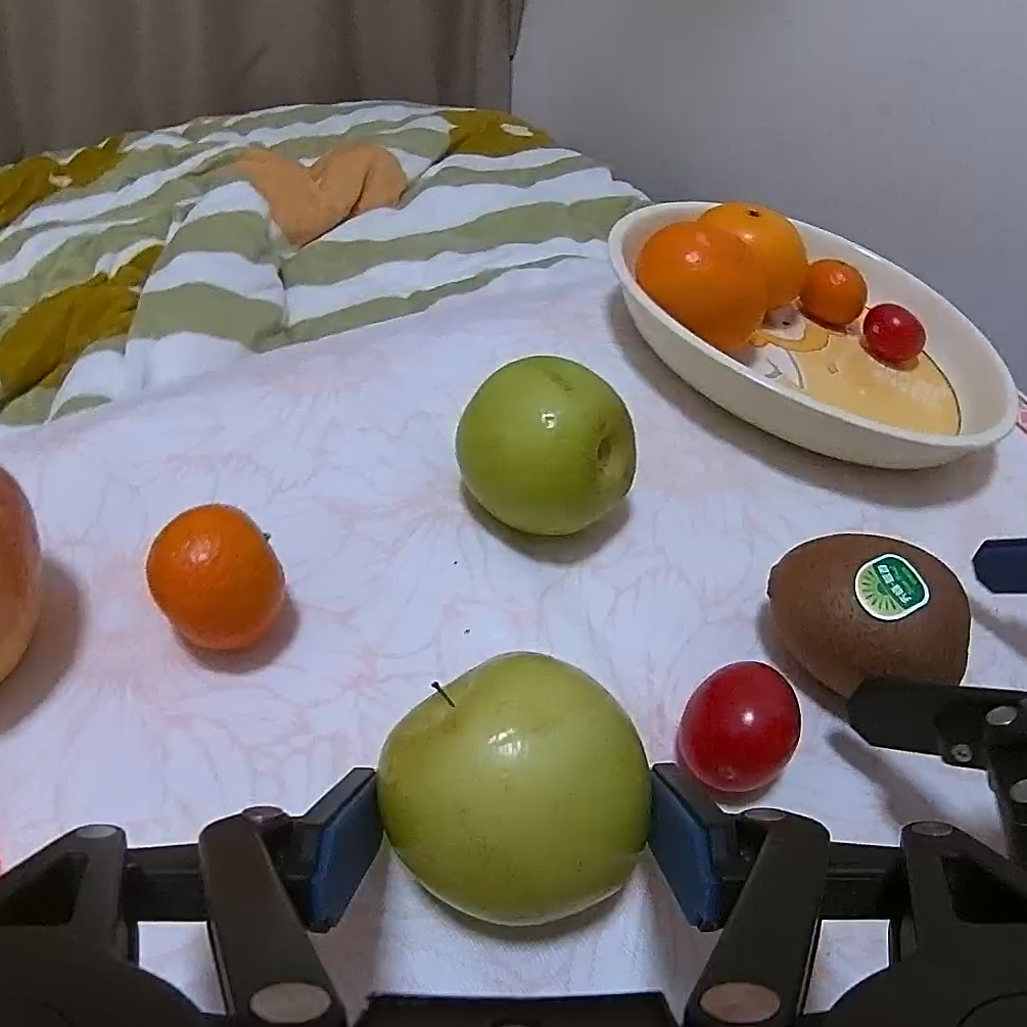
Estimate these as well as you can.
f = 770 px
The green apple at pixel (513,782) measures 5 cm across.
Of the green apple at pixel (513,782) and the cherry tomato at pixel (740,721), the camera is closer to the green apple.
